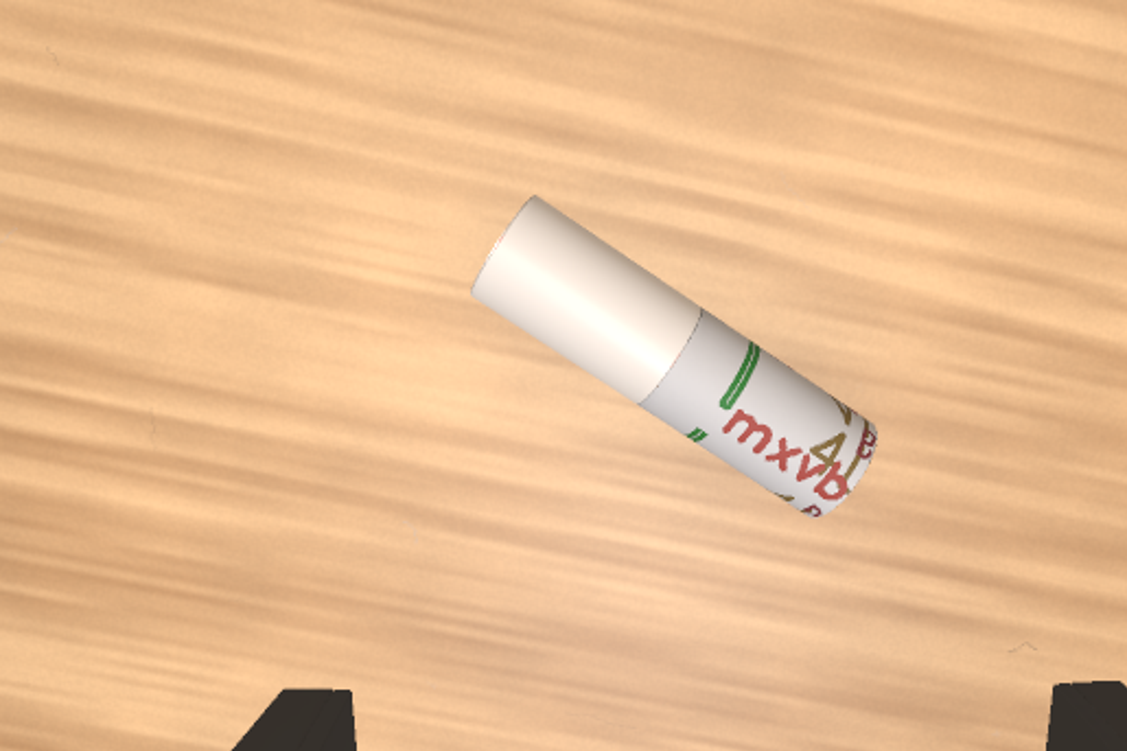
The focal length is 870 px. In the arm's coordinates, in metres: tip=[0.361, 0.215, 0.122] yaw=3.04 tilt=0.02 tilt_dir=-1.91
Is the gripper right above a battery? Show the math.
Battery: at (675, 360)
Where the gripper would land: (680, 607)
Gap right in the image ≈ -0.003 m
Gap up in the image ≈ 0.048 m
Image right, in the arm's axes = (cos(yaw), sin(yaw)) = (cos(3.04), sin(3.04)) = (-0.995, 0.101)
Image up, in the arm's axes = (-sin(yaw), cos(yaw)) = (-0.101, -0.995)
Move = gap right × image right + gap up × image up = -0.003 × (-0.995, 0.101) + 0.048 × (-0.101, -0.995) = (-0.002, -0.048) m
Goal = tip + move = (0.361, 0.215) + (-0.002, -0.048) = (0.359, 0.167) m
Distance to move = √((-0.002)² + (-0.048)²) = 0.048 m
Lined up (within 0.02 m)? 0.048 ≥ 0.02, so no
